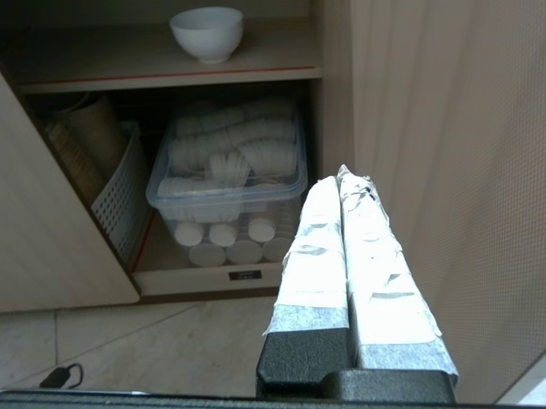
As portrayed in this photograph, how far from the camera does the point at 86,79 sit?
0.608 metres

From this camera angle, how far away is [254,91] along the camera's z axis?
983 mm

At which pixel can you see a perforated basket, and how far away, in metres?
(120, 198), 0.823 metres

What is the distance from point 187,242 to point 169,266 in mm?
106

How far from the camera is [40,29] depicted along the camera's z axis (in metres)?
0.795

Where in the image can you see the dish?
(207, 32)

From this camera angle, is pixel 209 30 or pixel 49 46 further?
pixel 49 46

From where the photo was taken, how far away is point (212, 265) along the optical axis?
0.828m

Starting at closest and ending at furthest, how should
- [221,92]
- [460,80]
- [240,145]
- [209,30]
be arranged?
1. [460,80]
2. [209,30]
3. [240,145]
4. [221,92]

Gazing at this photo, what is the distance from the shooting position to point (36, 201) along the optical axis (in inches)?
24.27

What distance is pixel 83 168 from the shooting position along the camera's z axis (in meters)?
0.736

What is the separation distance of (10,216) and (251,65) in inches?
18.40

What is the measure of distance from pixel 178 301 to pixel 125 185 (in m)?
0.291

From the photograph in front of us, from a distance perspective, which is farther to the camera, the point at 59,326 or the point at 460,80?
the point at 59,326

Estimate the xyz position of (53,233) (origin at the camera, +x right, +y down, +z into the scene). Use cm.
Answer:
(-37.9, 5.0, 67.0)

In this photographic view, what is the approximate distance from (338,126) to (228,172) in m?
0.344

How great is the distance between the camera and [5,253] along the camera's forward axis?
70.7 centimetres

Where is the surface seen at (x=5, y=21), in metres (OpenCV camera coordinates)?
(-0.544, -0.377, 0.802)

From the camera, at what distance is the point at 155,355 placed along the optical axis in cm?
79.0
